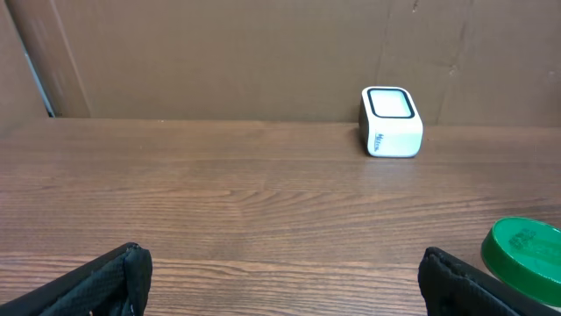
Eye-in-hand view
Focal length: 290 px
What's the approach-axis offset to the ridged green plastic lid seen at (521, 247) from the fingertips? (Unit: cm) 9.2 cm.
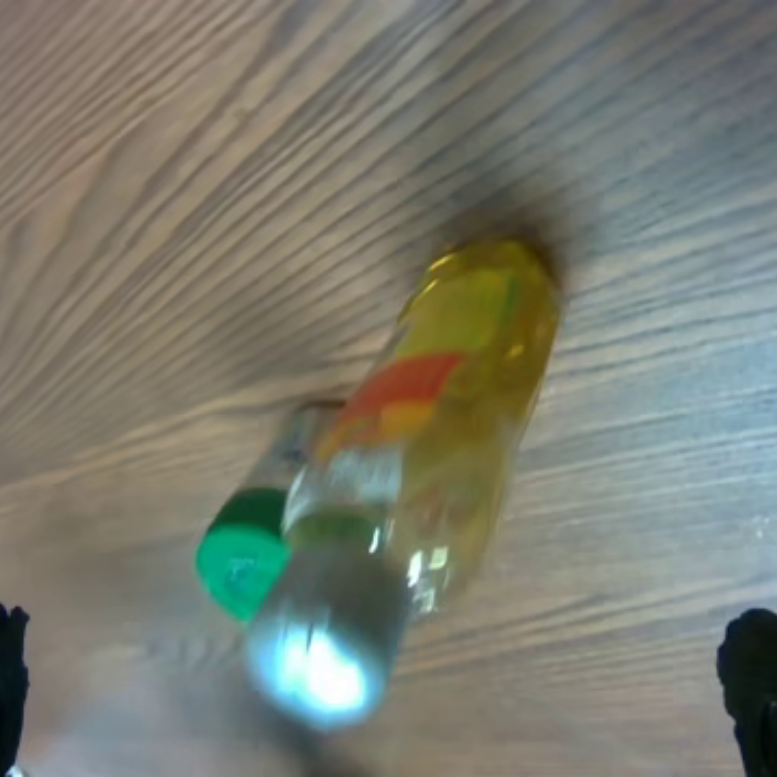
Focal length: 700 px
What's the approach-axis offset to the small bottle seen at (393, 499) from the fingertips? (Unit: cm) 5.7 cm.
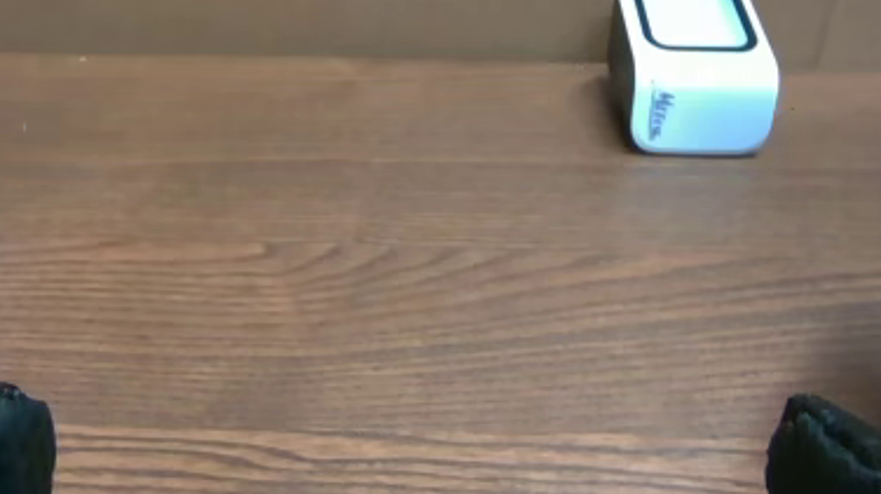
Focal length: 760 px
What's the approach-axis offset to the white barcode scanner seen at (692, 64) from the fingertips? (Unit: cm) 37.9 cm.
